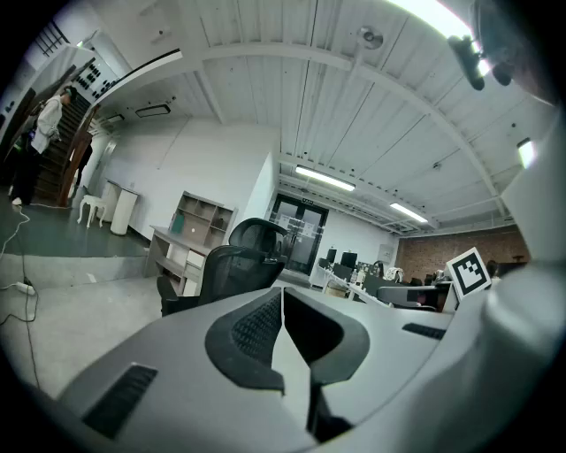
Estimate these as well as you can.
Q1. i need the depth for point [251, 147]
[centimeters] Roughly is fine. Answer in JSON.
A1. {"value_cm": 196}

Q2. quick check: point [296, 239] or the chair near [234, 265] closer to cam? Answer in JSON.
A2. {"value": "chair near [234, 265]"}

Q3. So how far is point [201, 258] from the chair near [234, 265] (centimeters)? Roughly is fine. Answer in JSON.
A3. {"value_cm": 104}

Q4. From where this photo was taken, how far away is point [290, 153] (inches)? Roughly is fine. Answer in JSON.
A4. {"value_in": 107}

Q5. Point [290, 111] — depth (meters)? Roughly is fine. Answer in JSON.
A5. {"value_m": 1.67}

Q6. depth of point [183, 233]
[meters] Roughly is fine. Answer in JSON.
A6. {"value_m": 1.73}

